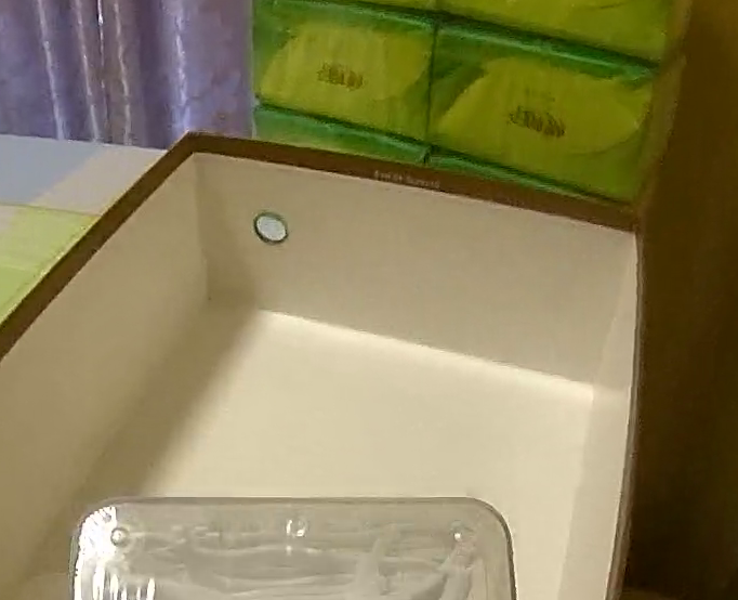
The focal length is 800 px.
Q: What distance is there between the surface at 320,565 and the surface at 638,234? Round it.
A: About 12 inches.
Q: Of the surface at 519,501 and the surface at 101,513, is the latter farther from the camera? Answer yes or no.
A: No.
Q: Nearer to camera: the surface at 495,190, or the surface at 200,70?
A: The surface at 495,190.
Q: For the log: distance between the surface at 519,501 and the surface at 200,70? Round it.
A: About 52 inches.
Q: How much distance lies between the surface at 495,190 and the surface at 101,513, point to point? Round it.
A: About 12 inches.
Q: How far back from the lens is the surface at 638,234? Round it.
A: About 15 inches.
